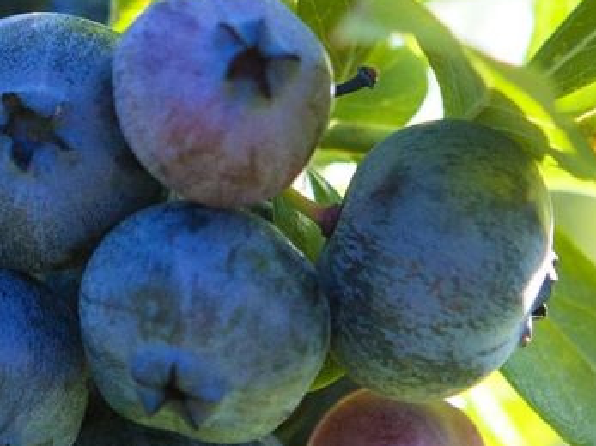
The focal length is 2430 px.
Give your best guess for how wide the blueberry at (x=438, y=261) is.
0.6 in.
Let me know the depth of the blueberry cluster at (x=138, y=292).
5.4 in.
